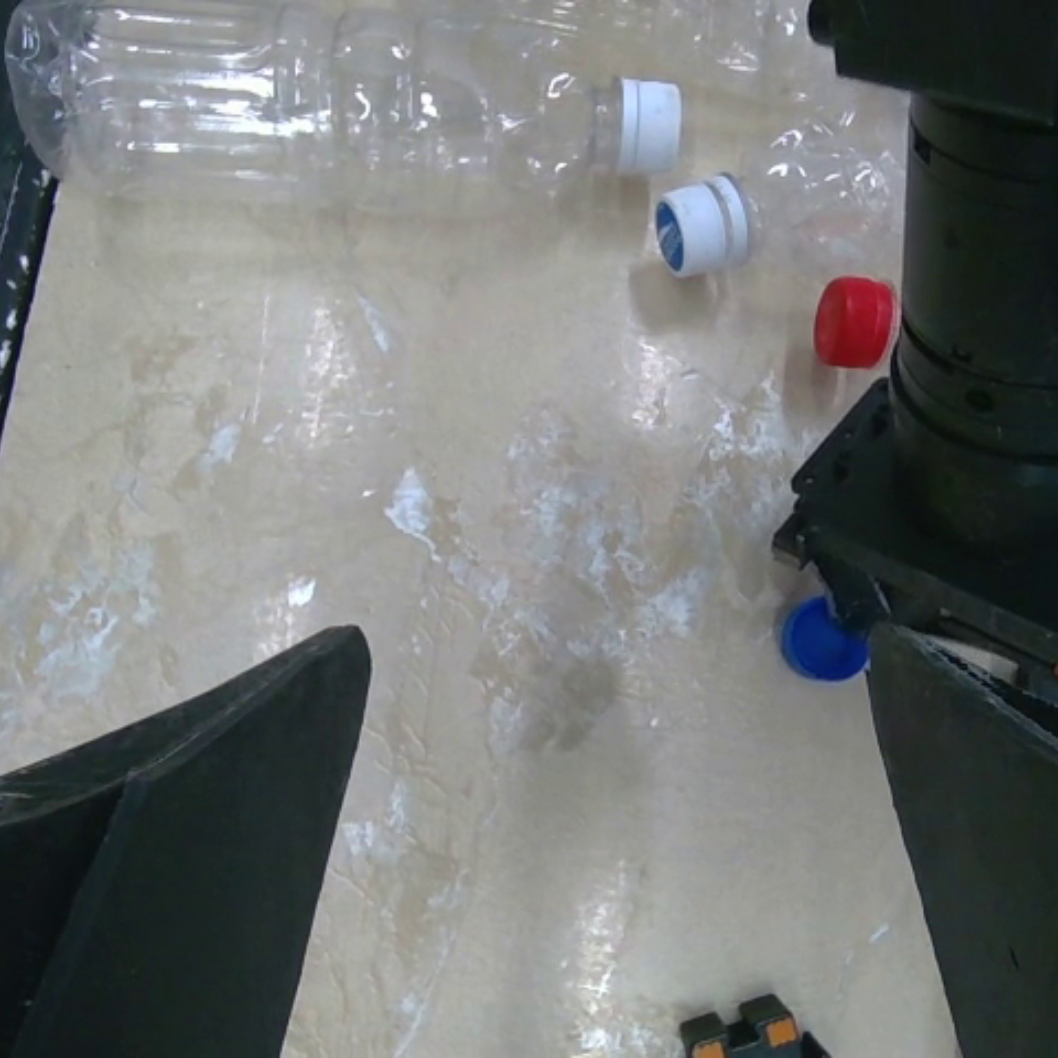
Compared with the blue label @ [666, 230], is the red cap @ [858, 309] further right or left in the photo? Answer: Right
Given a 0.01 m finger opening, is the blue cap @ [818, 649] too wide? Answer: Yep
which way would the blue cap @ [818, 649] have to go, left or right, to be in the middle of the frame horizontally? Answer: Left
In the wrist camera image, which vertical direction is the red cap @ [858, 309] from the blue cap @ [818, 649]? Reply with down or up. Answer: Up
